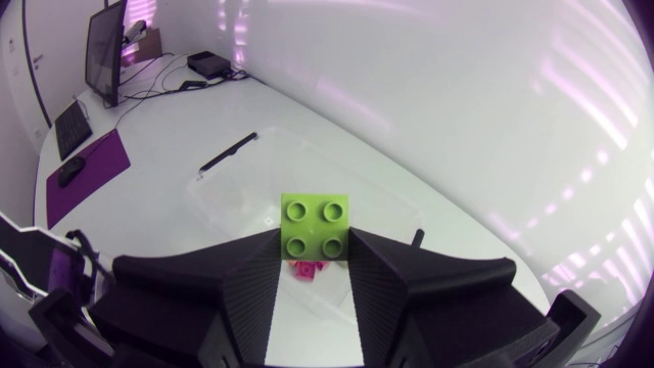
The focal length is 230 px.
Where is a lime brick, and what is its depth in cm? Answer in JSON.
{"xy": [314, 221], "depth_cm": 10.1}
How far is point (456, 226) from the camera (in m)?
0.502
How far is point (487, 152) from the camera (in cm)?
44.4
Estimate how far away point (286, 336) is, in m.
0.302
